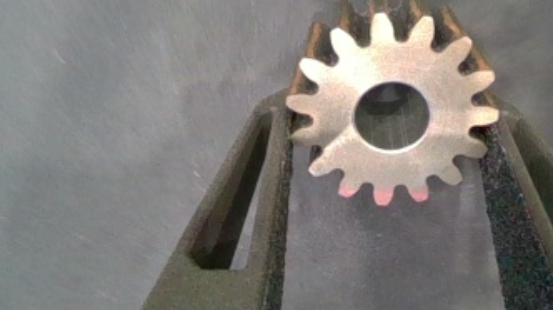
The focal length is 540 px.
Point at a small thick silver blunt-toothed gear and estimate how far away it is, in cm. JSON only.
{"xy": [395, 75], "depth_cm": 10.9}
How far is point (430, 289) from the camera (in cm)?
17.1
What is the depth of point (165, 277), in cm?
7.5
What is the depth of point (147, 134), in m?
0.148
